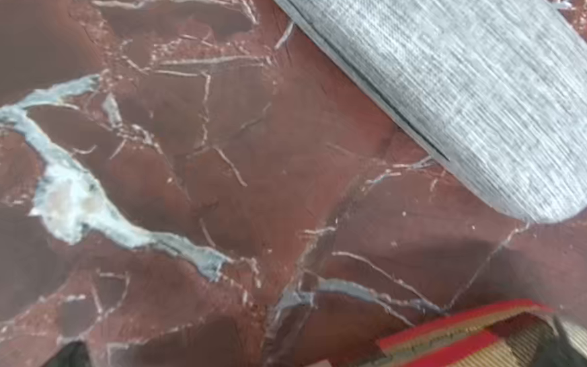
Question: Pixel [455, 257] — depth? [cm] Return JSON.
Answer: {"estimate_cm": 19.0}

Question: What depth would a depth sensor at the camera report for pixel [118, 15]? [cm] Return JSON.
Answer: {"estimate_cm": 19.8}

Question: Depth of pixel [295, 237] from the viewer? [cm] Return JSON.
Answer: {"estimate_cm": 19.5}

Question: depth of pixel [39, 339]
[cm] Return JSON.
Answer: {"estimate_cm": 20.0}

